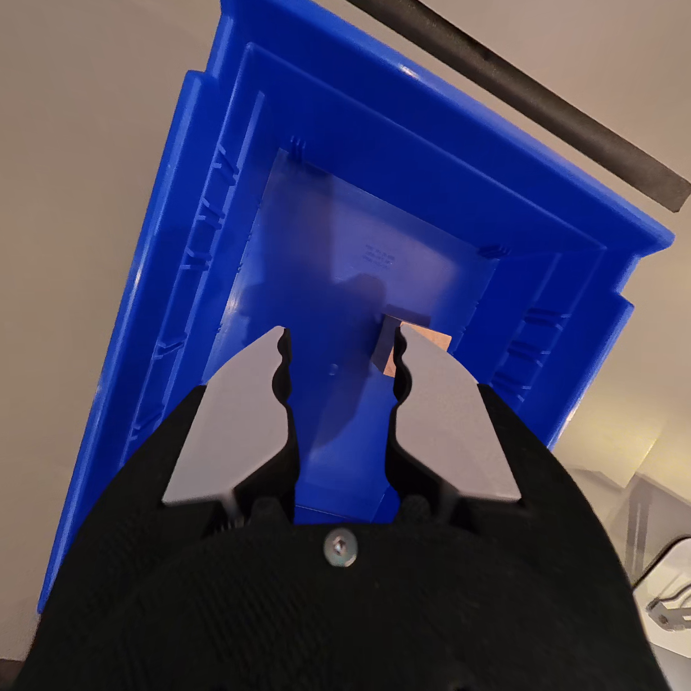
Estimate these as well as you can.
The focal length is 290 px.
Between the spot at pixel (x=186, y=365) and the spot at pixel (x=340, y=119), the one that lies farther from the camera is the spot at pixel (x=186, y=365).
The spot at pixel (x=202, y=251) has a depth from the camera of 15 centimetres.
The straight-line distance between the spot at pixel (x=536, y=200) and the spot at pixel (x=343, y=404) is 18 centimetres.
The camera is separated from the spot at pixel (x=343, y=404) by 24 centimetres.
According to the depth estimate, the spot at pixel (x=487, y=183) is 15 centimetres from the camera.
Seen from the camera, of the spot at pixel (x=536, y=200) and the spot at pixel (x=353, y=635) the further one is the spot at pixel (x=536, y=200).
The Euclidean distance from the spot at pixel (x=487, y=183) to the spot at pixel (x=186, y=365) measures 20 centimetres.
